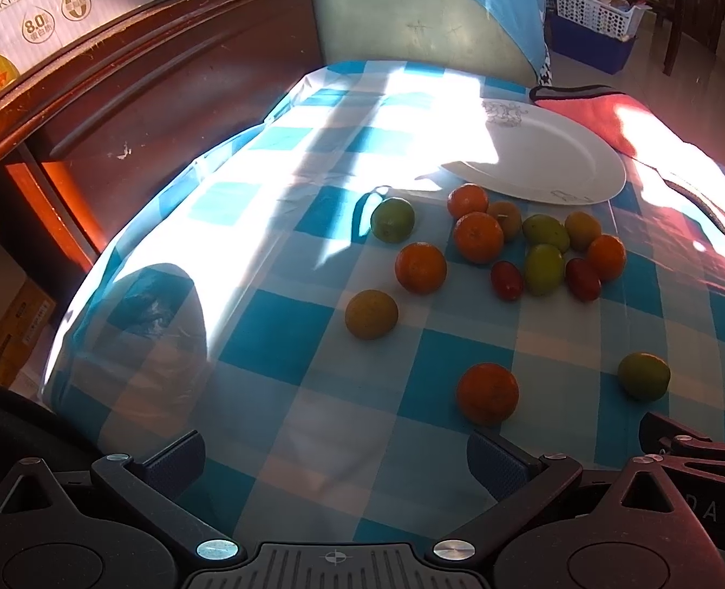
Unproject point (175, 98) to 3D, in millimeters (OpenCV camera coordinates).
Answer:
(-162, -180, 305)

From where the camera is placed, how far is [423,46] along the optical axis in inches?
19.24

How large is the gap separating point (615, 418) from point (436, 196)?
0.686 ft

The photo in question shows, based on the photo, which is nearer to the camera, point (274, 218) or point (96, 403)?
point (96, 403)

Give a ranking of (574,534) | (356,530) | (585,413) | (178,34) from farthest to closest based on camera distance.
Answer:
(178,34)
(585,413)
(356,530)
(574,534)

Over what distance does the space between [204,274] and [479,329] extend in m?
0.194

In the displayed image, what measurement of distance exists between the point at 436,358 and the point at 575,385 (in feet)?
0.279

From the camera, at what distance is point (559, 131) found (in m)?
0.370

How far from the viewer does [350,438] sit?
199mm

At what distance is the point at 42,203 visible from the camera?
0.750ft

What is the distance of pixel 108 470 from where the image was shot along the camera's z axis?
0.074 metres

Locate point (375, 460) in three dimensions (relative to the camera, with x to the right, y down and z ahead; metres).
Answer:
(0.007, 0.083, 0.191)

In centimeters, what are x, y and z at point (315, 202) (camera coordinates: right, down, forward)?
(-3.7, -7.4, 31.9)

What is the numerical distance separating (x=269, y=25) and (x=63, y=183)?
1.005ft

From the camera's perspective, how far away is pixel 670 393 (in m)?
0.197

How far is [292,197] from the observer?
326 mm

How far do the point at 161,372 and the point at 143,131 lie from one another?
0.666 ft

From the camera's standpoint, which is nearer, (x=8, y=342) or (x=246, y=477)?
(x=246, y=477)

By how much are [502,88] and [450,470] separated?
0.478 metres

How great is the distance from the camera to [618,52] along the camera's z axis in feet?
4.178

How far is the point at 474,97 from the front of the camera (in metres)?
0.446

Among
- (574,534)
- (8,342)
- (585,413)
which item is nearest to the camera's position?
(574,534)

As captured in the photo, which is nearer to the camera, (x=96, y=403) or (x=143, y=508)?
(x=143, y=508)
